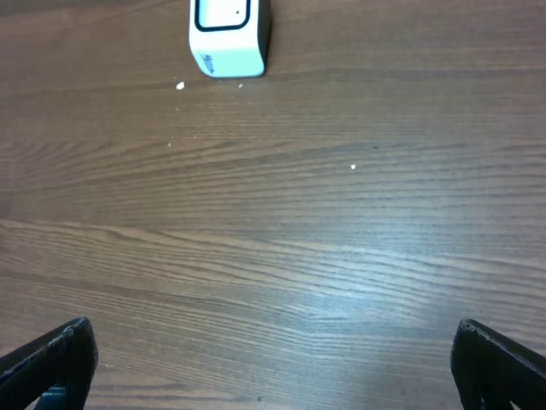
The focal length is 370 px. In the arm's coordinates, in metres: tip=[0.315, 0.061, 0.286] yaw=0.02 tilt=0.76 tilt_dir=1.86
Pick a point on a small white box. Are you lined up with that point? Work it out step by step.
Small white box: at (231, 23)
Going straight down, the gripper lands at: (344, 321)
Gap right in the image ≈ -0.111 m
Gap up in the image ≈ 0.334 m
Image right, in the arm's axes = (cos(yaw), sin(yaw)) = (cos(0.02), sin(0.02)) = (1.000, 0.020)
Image up, in the arm's axes = (-sin(yaw), cos(yaw)) = (-0.020, 1.000)
Move = gap right × image right + gap up × image up = -0.111 × (1.000, 0.020) + 0.334 × (-0.020, 1.000) = (-0.118, 0.332) m
Goal = tip + move = (0.315, 0.061) + (-0.118, 0.332) = (0.197, 0.393) m
Distance to move = √((-0.118)² + 0.332²) = 0.352 m
Lined up (within 0.02 m)? 0.352 ≥ 0.02, so no
